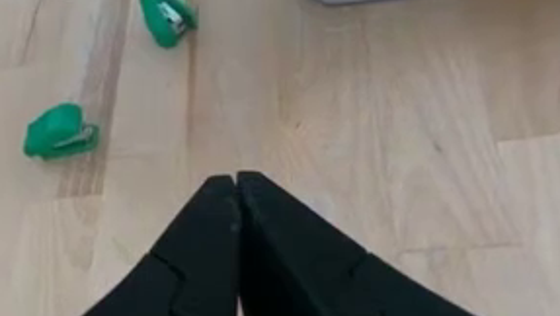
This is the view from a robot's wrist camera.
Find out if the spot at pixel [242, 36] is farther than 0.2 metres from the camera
yep
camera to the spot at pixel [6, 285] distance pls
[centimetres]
The spot at pixel [6, 285] sits about 30.3 centimetres away.
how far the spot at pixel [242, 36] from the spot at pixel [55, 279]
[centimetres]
It comes to 16.3 centimetres.
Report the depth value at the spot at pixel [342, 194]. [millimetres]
The camera is 290 millimetres from the spot at pixel [342, 194].
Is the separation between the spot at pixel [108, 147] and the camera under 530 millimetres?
yep
